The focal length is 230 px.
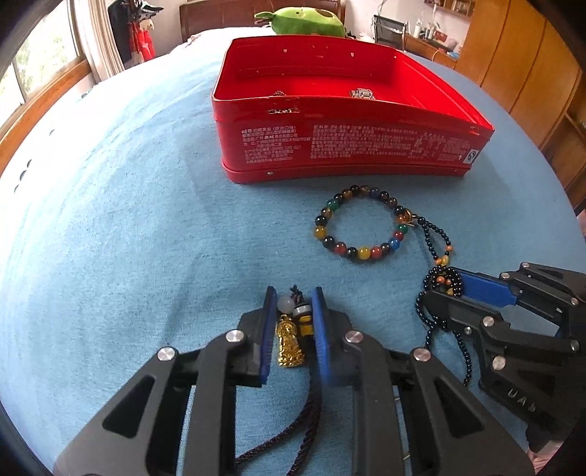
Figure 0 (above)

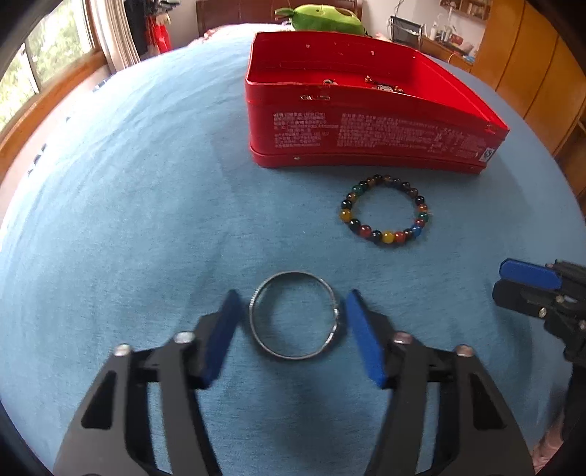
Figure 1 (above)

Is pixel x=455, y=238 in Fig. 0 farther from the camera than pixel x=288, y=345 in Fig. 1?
Yep.
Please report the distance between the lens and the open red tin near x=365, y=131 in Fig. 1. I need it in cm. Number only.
14
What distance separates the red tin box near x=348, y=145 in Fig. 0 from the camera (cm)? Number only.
14
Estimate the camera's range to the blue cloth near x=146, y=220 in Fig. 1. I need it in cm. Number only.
14
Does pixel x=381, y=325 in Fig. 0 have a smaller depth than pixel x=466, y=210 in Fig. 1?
Yep.
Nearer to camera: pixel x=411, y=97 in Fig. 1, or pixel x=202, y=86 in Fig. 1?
pixel x=411, y=97 in Fig. 1
